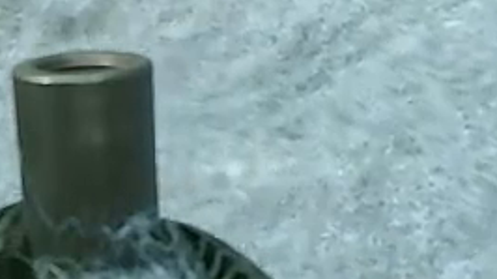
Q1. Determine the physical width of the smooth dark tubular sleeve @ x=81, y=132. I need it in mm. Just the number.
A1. 17

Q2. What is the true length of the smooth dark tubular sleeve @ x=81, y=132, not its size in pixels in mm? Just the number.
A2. 27

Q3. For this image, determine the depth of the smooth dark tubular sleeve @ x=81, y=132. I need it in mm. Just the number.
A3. 101

